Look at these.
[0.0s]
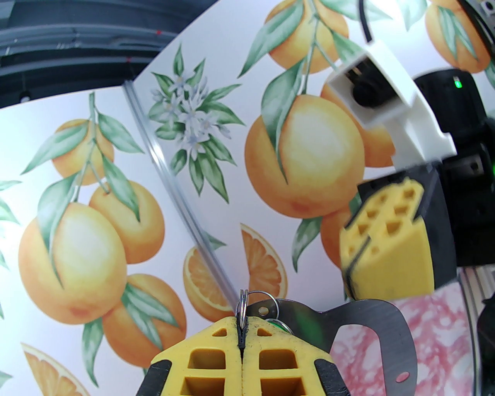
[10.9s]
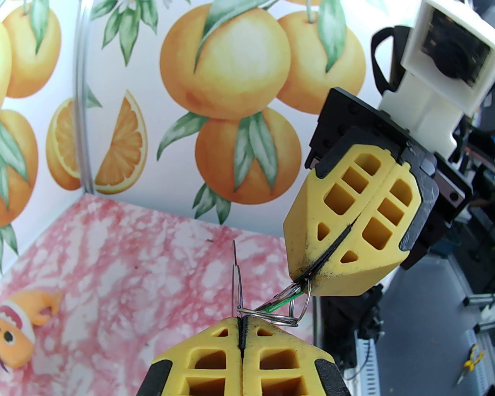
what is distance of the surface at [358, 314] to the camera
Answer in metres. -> 0.361 m
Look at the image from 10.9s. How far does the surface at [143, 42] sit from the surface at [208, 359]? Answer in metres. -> 0.676 m
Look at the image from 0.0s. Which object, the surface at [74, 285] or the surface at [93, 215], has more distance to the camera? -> The surface at [93, 215]
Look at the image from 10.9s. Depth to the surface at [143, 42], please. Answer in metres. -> 0.526 m
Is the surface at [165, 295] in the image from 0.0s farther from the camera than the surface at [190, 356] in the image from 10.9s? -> Yep
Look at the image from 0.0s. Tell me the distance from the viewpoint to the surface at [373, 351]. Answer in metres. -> 0.424 m
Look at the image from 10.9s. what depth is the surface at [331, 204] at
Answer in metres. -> 0.098 m
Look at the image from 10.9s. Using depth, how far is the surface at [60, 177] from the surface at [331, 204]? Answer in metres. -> 0.771 m
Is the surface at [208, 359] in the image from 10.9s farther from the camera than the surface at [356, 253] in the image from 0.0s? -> Nope
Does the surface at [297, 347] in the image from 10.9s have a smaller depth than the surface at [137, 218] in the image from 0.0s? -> Yep
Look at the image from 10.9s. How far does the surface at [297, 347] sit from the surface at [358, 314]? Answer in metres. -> 0.371 m
